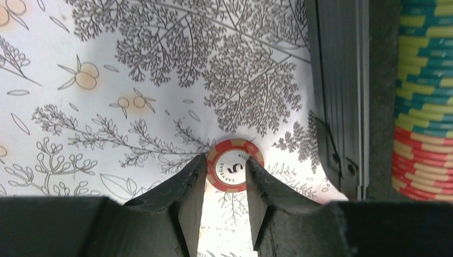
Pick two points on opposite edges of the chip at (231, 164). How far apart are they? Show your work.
True span ≈ 4.0 cm
Opposite edges: (215, 187), (249, 141)
Span in the image = √((249 - 215)² + (187 - 141)²) = 57 px
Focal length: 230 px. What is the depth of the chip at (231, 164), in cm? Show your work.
Depth = focal length × true span / span in the image = 230 × 4.0 / 57 = 16.1 cm
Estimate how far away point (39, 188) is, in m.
0.147
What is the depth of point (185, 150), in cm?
14.8
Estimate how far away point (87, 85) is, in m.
0.128
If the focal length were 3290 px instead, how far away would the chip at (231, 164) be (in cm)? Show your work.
Depth = focal length × true span / span in the image = 3290 × 4.0 / 57 = 230.9 cm
